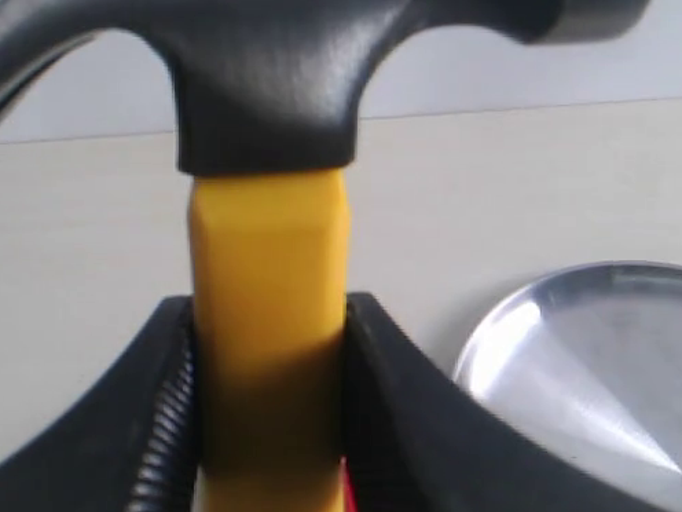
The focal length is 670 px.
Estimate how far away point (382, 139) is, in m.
0.580
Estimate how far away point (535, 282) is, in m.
0.449
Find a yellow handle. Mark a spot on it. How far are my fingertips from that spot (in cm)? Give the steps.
Where the fingertips would meet: pixel (268, 342), depth: about 12.0 cm
Yellow handle: pixel (268, 234), depth: about 9.1 cm
Ahead = object depth - fingertip depth = 9.1 - 12.0 = -2.9 cm
Right of the fingertips: about 0.0 cm
Down from the fingertips: about -2.2 cm
Distance = sqrt(ahead^2 + right^2 + down^2) = sqrt((-2.9)^2 + 0.0^2 + (-2.2)^2) = 3.6 cm
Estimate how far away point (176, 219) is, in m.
0.540
